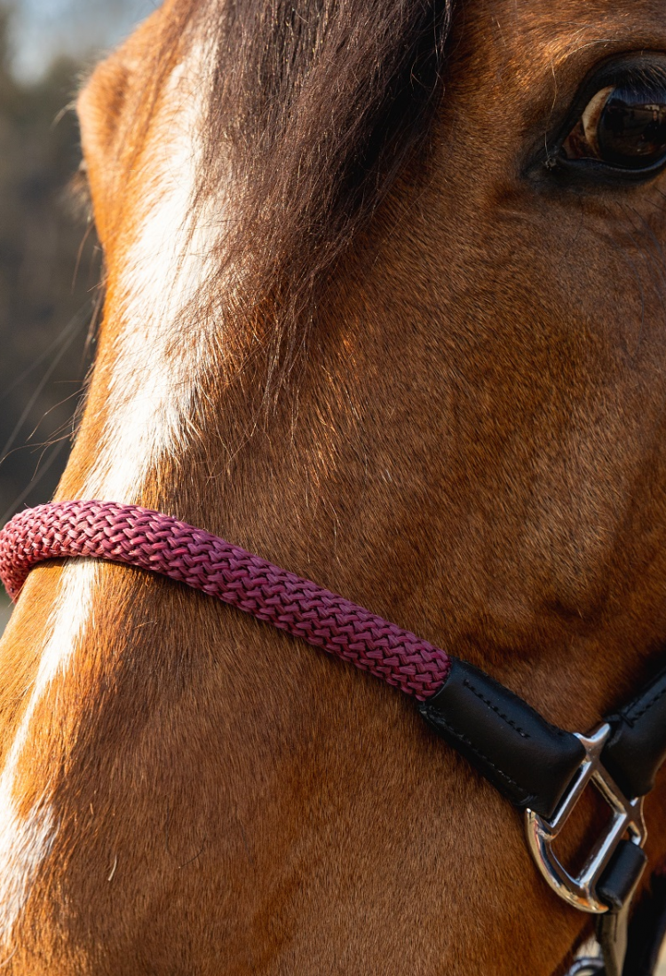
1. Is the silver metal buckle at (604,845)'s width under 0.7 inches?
No.
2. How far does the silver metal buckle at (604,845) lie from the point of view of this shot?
18 inches from the camera.
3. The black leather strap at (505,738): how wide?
Something like 1 inch.
